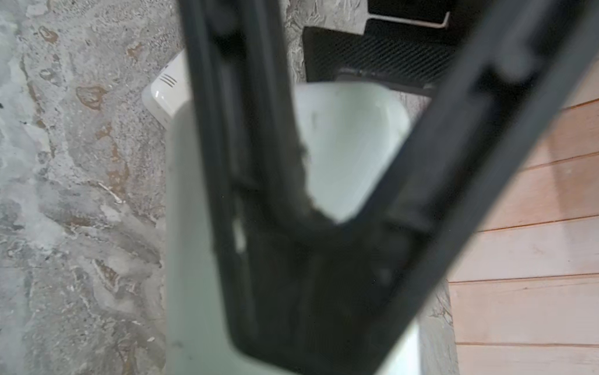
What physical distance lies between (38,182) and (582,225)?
577 mm

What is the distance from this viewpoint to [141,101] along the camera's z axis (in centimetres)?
23.1

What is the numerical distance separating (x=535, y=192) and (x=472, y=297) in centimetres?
15.9

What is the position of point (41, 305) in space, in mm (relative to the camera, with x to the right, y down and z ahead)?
(-115, 49, 169)

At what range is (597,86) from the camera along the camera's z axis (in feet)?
1.73

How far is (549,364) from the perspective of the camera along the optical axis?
485 mm

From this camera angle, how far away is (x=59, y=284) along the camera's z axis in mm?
177

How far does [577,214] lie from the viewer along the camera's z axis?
506mm

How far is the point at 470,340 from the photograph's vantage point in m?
0.54

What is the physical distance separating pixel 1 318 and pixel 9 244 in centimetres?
2.9

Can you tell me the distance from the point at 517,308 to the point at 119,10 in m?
0.55

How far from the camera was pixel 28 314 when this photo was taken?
0.17 m

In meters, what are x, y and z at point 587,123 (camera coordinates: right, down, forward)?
(0.376, -0.078, 0.523)

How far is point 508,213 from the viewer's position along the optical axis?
0.55 meters

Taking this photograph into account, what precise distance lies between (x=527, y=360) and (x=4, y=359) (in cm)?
54.9

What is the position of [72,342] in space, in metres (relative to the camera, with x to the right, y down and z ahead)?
(-0.105, 0.067, 0.176)

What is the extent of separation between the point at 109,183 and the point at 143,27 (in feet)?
0.33

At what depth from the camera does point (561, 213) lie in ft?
1.70

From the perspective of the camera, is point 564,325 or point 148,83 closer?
point 148,83
